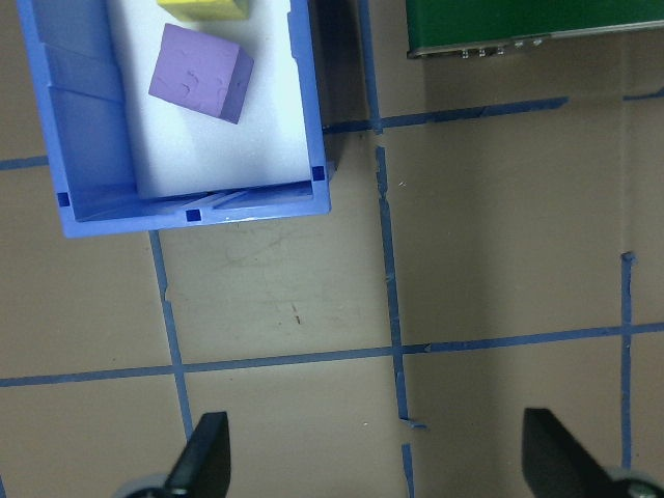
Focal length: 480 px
The true width of the purple block is 8 cm.
